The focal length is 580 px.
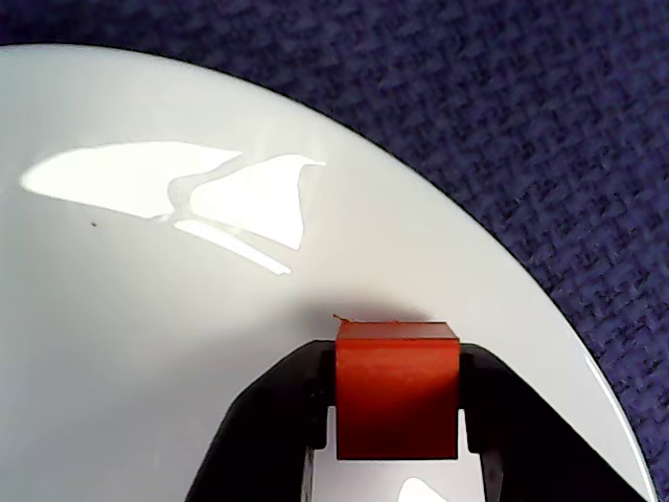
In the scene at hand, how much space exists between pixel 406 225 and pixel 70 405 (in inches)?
3.39

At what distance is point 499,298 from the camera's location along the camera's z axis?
0.13 m

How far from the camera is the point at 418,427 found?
0.10 metres

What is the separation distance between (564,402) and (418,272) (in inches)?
2.03

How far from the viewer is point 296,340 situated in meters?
0.12

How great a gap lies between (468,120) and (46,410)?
12.6 centimetres

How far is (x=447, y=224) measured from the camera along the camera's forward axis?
131 mm

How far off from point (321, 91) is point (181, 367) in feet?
0.24

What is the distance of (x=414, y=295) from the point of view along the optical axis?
0.13 m

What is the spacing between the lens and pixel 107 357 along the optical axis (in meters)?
0.11

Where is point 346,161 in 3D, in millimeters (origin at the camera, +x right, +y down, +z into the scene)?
(-6, -18, 121)

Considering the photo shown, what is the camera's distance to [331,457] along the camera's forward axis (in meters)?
0.12

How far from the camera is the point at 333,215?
121 millimetres

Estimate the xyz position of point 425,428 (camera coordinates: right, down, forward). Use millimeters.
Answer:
(9, 34, 104)

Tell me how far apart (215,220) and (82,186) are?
1.18 inches

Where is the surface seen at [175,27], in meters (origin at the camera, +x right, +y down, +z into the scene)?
(-0.048, -0.053, 0.121)

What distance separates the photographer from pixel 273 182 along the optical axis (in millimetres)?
115

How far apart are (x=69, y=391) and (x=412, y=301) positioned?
0.264 feet
